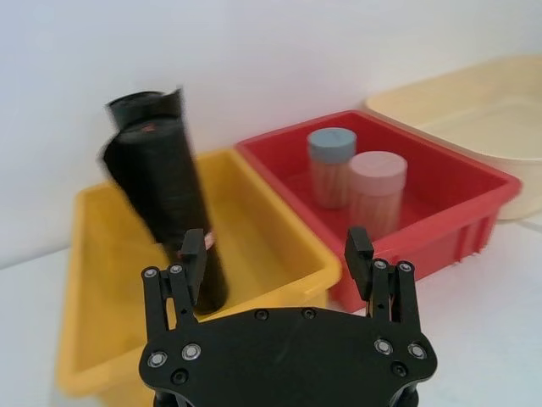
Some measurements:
Q: what depth is the spot at <83, 362> at
A: It's 19.3 cm away.
Q: Checking: how far is the spot at <62, 80> from my camera right now?
A: Estimated at 31.5 cm.
Q: between the spot at <69, 13> and the spot at <69, 393> which is further from camera
A: Looks like the spot at <69, 13>.
Q: Please tell me the depth of the spot at <304, 369> as seen from the camera.
A: Somewhere near 9.5 cm.
